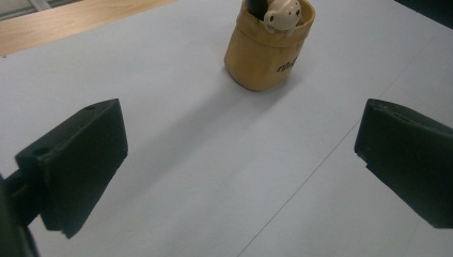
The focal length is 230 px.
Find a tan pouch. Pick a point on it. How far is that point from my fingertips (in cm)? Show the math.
Where the fingertips would meet: at (236, 118), depth ≈ 10.8 cm
Tan pouch: at (269, 50), depth ≈ 21.9 cm
Ahead = object depth − fingertip depth = 21.9 − 10.8 = 11.1 cm
Right of the fingertips ≈ 3.6 cm
Down from the fingertips ≈ -6.9 cm
Total distance = √(ahead² + right² + down²) = √(11.1² + 3.6² + (-6.9)²) = 13.6 cm
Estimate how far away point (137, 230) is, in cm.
17.0
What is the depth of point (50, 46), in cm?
25.9
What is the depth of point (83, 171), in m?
0.064
